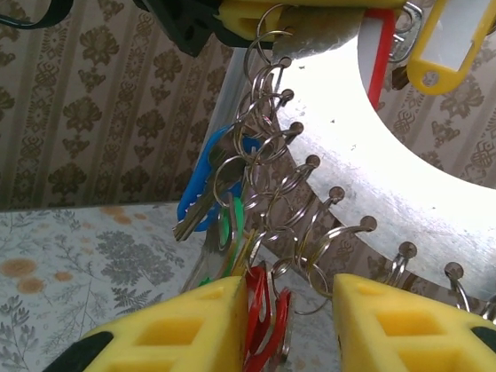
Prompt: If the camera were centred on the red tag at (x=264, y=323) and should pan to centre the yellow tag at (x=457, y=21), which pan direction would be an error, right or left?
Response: left

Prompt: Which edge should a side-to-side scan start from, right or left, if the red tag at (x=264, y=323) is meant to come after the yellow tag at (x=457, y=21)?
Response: right

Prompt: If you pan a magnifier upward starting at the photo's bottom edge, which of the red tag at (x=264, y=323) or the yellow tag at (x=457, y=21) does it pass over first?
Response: the red tag

